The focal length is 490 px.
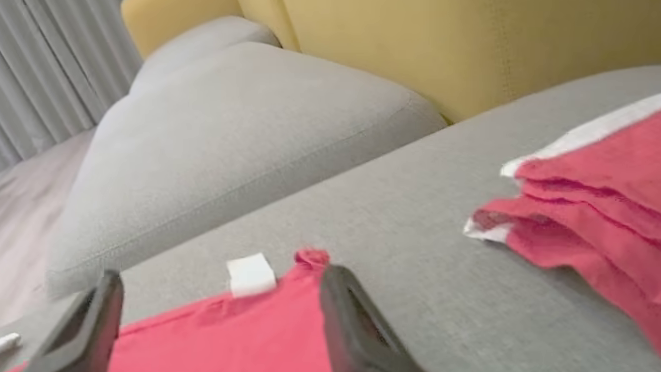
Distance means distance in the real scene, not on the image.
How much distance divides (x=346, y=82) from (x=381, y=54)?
0.441 ft

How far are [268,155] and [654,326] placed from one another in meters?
0.463

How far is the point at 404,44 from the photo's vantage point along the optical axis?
73.7cm

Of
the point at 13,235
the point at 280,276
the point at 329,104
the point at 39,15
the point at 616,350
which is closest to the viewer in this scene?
the point at 616,350

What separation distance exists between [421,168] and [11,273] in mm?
1607

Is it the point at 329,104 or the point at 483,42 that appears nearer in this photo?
the point at 483,42

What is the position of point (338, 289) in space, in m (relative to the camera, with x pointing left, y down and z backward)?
(-0.002, 0.021, -0.101)

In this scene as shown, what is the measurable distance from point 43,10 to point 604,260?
378.8 centimetres

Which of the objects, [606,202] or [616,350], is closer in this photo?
[616,350]

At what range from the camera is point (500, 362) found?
0.676 ft

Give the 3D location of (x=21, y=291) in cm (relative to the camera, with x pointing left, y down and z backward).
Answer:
(94.1, 31.6, -132.8)

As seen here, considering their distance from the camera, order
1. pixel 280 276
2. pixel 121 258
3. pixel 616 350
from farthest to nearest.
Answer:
pixel 121 258 → pixel 280 276 → pixel 616 350

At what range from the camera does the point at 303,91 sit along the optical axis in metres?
0.743

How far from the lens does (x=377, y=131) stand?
0.624 m

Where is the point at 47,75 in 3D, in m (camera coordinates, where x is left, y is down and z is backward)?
(2.004, -0.818, -3.278)

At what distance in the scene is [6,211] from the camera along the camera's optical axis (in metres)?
2.246

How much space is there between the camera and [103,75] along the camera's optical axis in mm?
3395

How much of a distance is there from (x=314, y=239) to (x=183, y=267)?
106 millimetres

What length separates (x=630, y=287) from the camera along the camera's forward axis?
202 mm

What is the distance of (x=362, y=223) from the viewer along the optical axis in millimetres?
331

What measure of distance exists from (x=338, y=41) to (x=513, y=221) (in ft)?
2.854

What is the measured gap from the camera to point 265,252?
0.340 metres

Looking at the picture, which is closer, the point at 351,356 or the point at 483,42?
the point at 351,356
